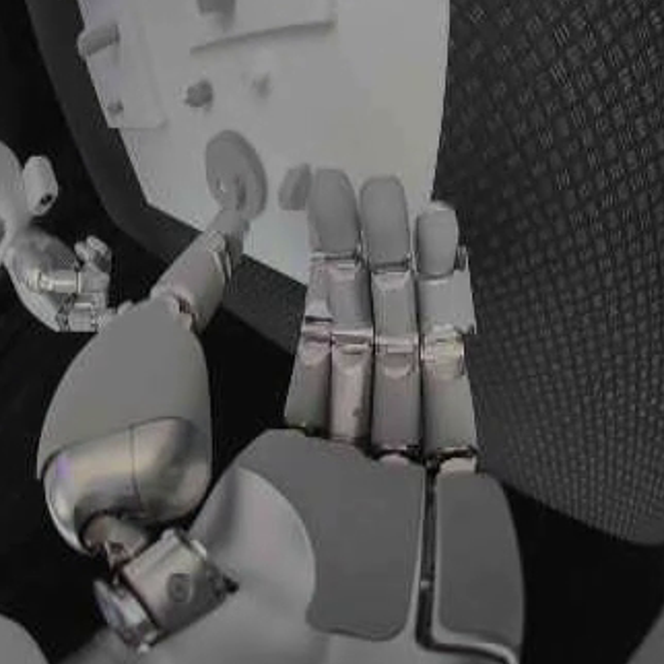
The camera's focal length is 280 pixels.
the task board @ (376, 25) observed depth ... 8.8 cm
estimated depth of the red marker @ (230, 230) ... Not found
